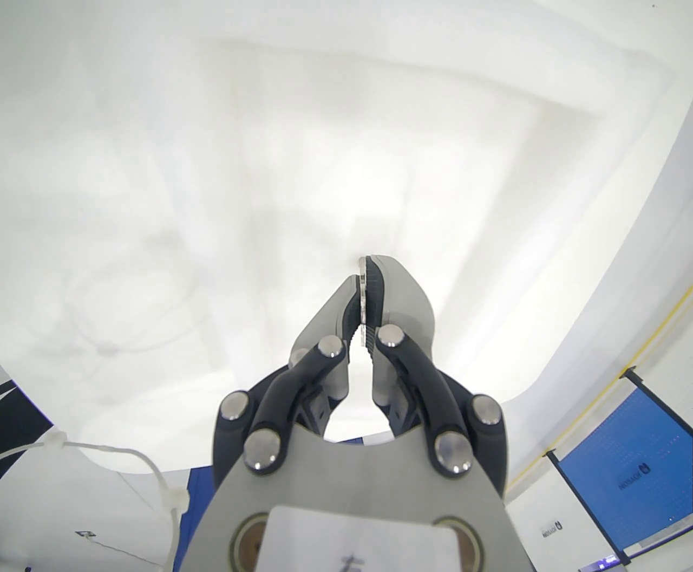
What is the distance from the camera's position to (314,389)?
7.7cm

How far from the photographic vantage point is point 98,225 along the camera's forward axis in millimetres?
134

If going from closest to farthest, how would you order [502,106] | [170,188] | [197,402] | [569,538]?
[170,188] → [502,106] → [197,402] → [569,538]

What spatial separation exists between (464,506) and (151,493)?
2.399 metres

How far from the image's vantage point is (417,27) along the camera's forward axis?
4.87 inches

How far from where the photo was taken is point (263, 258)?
0.550ft

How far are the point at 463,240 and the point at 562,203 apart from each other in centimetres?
9.5

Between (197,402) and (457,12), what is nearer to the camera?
(457,12)

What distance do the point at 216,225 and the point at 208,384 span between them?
147 millimetres

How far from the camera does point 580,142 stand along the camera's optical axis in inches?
7.42

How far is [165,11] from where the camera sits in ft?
0.325

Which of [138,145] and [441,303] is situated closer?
[138,145]

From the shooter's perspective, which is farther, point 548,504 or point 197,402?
point 548,504

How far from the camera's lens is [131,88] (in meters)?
0.110

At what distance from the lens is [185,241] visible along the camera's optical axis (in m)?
0.153

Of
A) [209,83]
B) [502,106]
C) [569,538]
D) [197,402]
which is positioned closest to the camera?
[209,83]

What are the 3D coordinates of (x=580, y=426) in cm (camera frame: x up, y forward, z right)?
(-157.2, 254.8, 231.0)

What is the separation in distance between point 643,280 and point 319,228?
7.350ft

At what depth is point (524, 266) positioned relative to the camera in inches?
9.68

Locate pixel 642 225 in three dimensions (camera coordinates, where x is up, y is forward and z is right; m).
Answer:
(0.245, 1.245, 1.454)

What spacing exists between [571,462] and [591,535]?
68.8cm

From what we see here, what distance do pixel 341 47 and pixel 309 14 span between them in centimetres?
1.9

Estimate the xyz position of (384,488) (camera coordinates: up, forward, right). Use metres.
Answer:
(-0.045, 0.052, 0.006)
